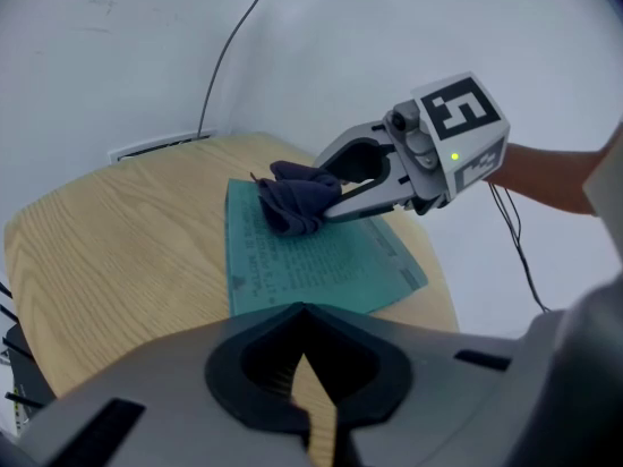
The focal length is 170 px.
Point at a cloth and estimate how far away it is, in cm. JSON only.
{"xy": [295, 202], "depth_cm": 15.5}
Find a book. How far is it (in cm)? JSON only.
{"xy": [312, 264], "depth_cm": 14.5}
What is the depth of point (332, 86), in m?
0.403
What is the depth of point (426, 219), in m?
0.485
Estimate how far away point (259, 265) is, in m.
0.124
